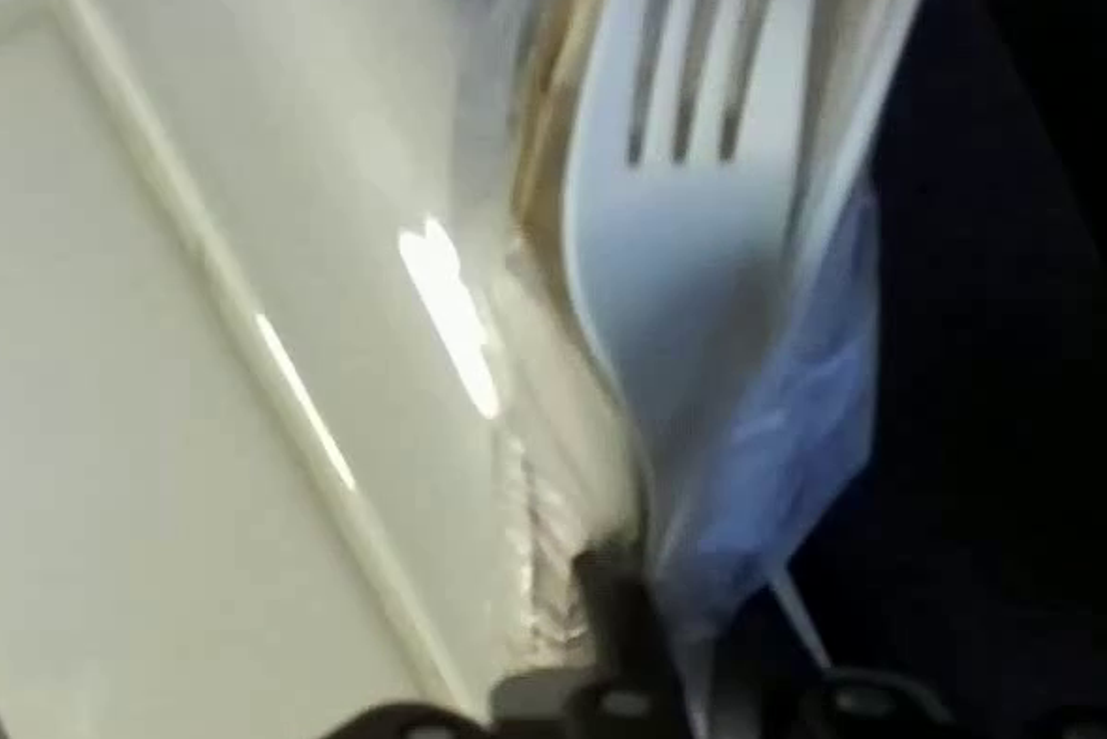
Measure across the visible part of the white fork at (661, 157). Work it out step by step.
Actual size ≈ 2.6 cm
Endpoints: (570, 148), (799, 172)
Size in the image = √((799 - 570)² + (172 - 148)²) = 230 px
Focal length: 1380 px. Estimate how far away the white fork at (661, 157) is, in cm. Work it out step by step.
Distance from the camera = focal length × actual size / size in the image = 1380 × 2.6 / 230 = 15.6 cm
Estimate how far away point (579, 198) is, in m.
0.151
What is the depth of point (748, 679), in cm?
14.1
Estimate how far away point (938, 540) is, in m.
0.514
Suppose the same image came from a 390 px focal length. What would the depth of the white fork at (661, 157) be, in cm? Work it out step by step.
Distance from the camera = focal length × actual size / size in the image = 390 × 2.6 / 230 = 4.4 cm
